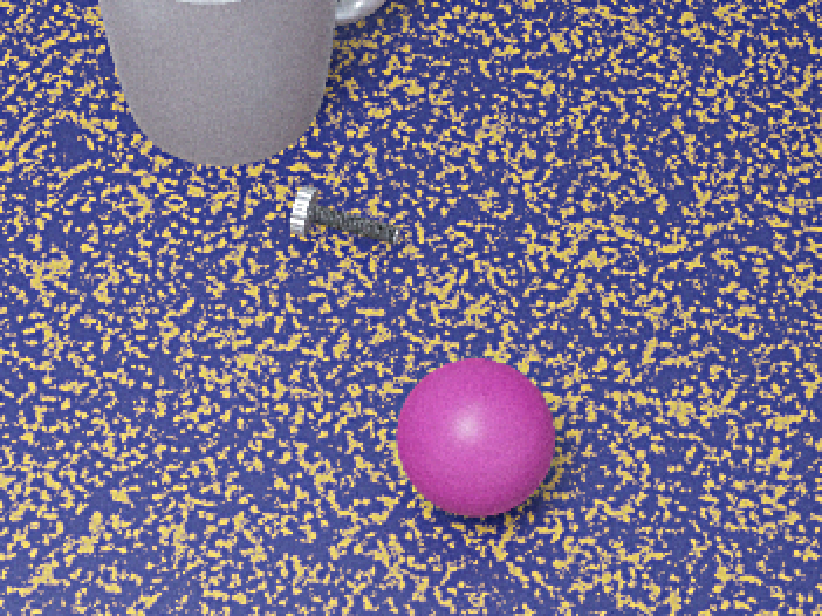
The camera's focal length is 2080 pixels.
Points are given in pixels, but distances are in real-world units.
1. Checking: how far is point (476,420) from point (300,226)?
~5.3 inches
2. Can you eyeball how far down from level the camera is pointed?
~58 deg
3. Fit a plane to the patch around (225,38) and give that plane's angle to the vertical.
~1 deg
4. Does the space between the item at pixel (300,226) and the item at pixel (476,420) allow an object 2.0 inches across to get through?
Yes
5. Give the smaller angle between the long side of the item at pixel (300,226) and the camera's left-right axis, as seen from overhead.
~17 deg
